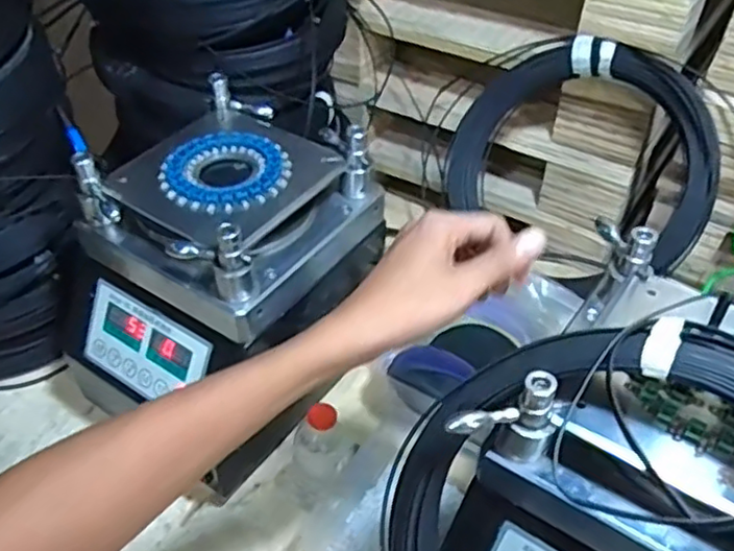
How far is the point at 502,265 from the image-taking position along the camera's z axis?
43.2cm

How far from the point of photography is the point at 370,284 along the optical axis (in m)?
0.423

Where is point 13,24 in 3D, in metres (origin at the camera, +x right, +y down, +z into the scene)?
(-0.341, -0.238, 0.659)

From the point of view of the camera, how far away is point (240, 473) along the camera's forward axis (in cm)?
68.4

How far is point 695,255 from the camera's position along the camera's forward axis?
36.39 inches

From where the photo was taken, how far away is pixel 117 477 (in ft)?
1.146

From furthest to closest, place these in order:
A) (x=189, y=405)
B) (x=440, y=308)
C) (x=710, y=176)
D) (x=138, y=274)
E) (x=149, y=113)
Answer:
1. (x=149, y=113)
2. (x=710, y=176)
3. (x=138, y=274)
4. (x=440, y=308)
5. (x=189, y=405)

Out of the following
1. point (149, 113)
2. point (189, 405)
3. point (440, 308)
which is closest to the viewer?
point (189, 405)

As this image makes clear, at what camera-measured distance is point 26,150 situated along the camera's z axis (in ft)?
2.183

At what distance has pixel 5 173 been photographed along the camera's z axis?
64.9 cm

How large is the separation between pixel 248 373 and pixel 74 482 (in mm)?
110

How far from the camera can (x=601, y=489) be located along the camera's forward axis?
42.8 centimetres

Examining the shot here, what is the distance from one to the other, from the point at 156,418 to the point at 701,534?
33.5 centimetres

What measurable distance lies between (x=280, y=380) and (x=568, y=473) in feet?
0.658

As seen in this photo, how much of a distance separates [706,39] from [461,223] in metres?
0.683

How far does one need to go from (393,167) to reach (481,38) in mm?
284

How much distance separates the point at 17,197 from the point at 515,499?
55.1 centimetres

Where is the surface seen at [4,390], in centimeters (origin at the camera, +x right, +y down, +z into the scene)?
(-42.3, 13.5, 75.3)

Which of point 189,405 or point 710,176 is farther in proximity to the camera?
point 710,176

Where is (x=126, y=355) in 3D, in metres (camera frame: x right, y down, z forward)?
(-0.235, 0.079, 0.639)

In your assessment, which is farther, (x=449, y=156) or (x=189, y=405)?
(x=449, y=156)

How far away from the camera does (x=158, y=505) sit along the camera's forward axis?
0.370 metres
